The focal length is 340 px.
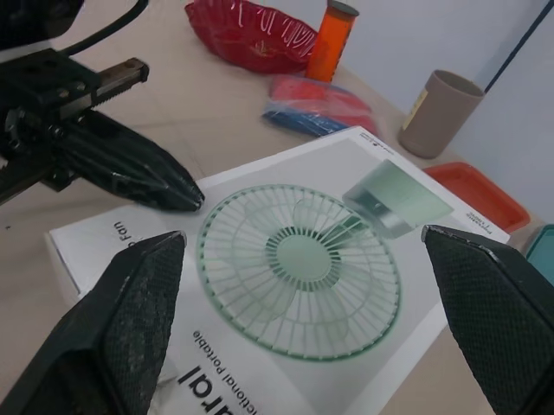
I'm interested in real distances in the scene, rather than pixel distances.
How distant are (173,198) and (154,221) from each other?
0.016m

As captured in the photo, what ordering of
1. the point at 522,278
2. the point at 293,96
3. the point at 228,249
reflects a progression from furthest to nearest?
the point at 293,96
the point at 228,249
the point at 522,278

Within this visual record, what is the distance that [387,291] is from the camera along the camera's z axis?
178 millimetres

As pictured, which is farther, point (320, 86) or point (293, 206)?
point (320, 86)

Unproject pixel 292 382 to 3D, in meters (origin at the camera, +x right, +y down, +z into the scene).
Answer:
(0.005, 0.069, 0.135)

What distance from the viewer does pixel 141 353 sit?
69mm

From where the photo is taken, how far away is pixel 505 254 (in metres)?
0.072

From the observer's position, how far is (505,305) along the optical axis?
0.066 meters

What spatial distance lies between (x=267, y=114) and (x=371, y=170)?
8.25 inches

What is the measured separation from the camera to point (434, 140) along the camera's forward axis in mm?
446

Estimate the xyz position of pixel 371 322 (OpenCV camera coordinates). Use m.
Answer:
(0.045, 0.054, 0.163)

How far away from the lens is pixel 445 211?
0.785 feet

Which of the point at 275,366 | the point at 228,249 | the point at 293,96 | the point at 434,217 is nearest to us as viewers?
the point at 275,366

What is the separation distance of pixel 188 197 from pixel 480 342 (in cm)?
13.8

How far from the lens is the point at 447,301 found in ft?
0.290

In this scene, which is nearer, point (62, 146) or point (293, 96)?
point (62, 146)

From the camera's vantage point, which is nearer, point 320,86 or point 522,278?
point 522,278

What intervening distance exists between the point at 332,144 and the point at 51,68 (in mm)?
184

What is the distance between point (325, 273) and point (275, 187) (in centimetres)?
6.5

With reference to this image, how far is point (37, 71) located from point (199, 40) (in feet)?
1.459

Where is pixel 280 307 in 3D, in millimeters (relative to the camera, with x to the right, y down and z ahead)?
(1, 45, 157)

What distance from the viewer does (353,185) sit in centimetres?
23.5

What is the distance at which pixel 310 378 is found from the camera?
138 millimetres
